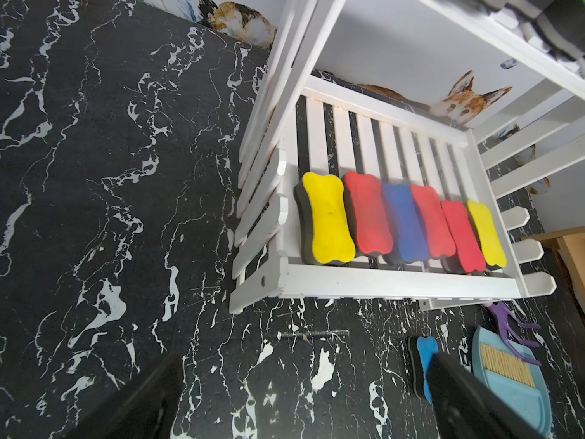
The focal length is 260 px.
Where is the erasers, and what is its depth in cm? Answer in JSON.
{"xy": [405, 222], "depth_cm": 23.1}
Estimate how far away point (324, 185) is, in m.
0.214
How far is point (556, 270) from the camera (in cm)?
60.4
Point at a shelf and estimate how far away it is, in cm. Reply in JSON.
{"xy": [386, 280], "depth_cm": 21.2}
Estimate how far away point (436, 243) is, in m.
0.240
